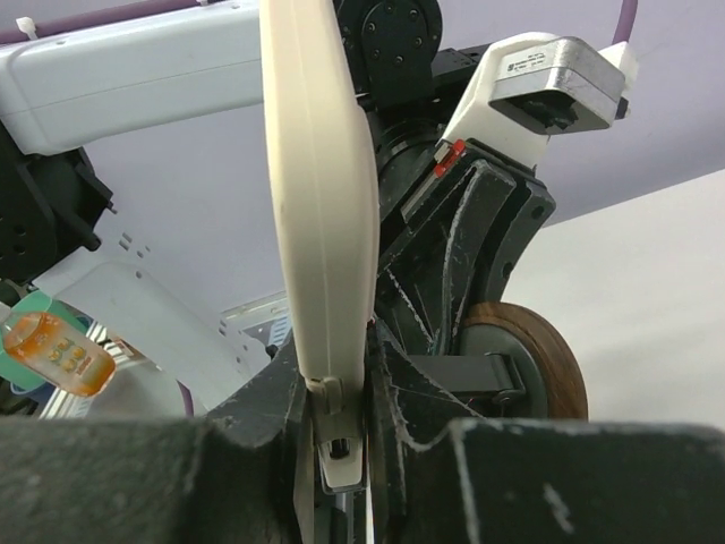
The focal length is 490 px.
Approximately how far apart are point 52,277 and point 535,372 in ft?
0.956

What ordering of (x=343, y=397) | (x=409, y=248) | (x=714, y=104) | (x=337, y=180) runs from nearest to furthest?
(x=337, y=180)
(x=343, y=397)
(x=409, y=248)
(x=714, y=104)

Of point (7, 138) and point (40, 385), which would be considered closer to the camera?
point (7, 138)

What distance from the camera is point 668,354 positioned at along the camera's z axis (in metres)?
0.453

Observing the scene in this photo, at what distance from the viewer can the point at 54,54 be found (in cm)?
24.1

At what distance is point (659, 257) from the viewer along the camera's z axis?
533 millimetres

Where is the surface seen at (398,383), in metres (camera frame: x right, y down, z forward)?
(0.007, 0.021, 0.093)

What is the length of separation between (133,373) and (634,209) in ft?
2.543

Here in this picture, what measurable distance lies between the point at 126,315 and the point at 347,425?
28.8 cm

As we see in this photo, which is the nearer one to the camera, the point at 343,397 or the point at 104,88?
the point at 343,397

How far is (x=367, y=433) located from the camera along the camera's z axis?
0.110 meters

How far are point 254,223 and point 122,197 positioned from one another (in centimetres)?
18.2

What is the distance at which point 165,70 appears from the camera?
256mm

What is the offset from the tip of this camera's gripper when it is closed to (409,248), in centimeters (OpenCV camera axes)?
(2.9, -2.9, 10.1)

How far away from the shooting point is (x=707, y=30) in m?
0.538

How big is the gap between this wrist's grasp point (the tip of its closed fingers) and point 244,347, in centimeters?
29.1

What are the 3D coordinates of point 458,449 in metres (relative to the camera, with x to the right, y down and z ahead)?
(0.007, 0.013, 0.037)

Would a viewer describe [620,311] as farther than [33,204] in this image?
Yes

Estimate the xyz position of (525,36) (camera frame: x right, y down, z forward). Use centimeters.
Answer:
(7.0, -10.1, 21.2)

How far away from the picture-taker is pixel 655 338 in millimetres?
470

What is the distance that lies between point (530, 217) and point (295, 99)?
19.8 cm

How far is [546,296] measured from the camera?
0.561 metres

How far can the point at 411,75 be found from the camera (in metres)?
0.271

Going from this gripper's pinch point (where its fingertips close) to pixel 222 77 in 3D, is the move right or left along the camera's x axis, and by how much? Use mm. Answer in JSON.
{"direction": "left", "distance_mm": 71}

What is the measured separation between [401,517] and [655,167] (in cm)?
71.5

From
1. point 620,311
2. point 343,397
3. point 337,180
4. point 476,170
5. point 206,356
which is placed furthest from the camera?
point 620,311

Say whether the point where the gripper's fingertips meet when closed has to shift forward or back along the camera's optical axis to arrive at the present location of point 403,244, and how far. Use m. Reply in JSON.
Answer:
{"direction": "forward", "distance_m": 0.101}
